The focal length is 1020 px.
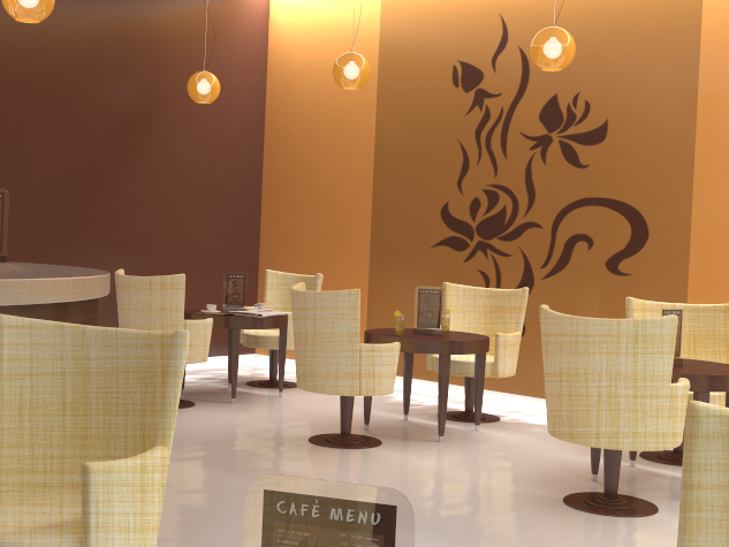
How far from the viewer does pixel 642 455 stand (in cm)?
662

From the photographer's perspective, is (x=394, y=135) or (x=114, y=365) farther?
(x=394, y=135)

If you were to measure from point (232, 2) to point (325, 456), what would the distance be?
5574 millimetres

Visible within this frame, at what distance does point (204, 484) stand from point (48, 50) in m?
4.64

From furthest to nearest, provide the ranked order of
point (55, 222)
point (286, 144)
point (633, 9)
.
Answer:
point (286, 144), point (55, 222), point (633, 9)

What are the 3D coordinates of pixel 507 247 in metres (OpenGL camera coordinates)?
(1.19, 0.22, -8.56)

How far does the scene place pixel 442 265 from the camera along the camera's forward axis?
9004 millimetres

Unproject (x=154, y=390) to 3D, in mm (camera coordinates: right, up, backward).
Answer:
(-647, -363, -3143)

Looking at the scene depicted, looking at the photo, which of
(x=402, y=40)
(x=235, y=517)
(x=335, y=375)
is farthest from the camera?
(x=402, y=40)

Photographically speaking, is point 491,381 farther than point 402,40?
No

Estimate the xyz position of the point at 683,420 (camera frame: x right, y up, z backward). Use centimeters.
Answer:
(159, -74, -514)

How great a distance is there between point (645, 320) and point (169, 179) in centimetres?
581

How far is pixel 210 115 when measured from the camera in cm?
997

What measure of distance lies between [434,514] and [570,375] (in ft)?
3.12

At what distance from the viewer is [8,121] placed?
26.6 ft

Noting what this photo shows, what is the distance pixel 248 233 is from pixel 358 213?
4.55 feet

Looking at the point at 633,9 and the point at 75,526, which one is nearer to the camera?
the point at 75,526

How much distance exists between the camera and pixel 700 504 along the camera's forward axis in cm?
195

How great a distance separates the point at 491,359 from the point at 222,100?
4.11 metres

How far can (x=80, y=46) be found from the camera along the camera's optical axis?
8706 mm

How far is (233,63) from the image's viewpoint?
10165mm

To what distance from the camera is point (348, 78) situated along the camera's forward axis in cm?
786

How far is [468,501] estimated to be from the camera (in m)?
5.24
